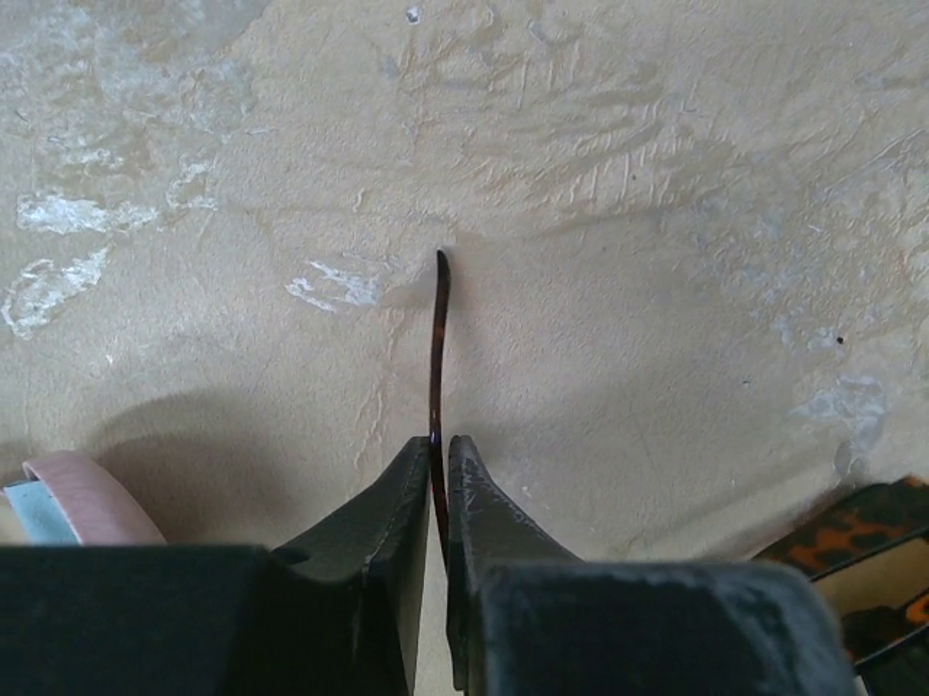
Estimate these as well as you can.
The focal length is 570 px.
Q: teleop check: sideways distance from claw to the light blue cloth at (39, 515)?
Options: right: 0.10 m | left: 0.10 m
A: left: 0.10 m
